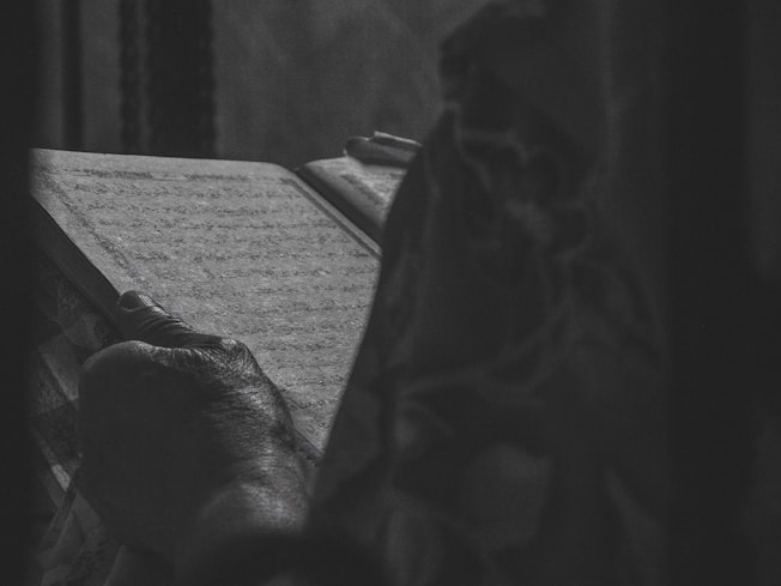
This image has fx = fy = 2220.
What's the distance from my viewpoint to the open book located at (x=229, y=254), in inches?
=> 50.3 inches
